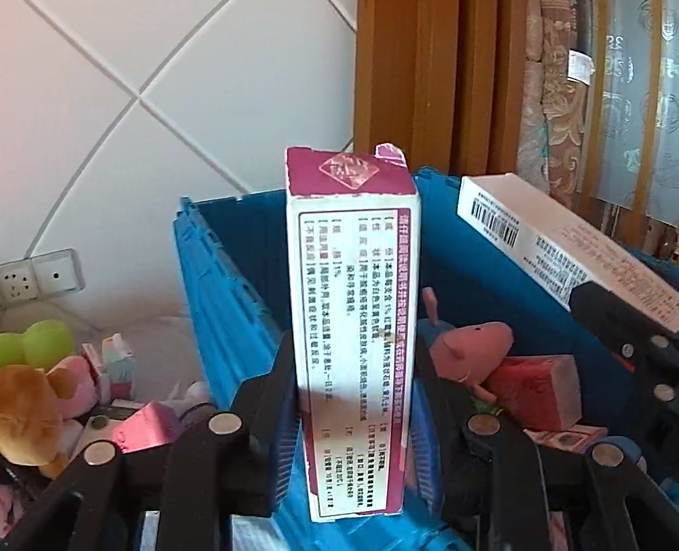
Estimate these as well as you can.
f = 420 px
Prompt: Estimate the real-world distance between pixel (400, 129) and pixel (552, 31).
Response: Around 62.8 centimetres.

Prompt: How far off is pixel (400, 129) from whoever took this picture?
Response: Around 81.0 centimetres.

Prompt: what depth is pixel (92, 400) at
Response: Around 49.3 centimetres.

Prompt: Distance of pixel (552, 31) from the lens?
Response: Around 92.4 centimetres.

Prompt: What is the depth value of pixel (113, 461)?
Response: Around 6.7 centimetres.

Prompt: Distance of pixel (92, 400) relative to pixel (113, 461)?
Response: Around 54.1 centimetres.

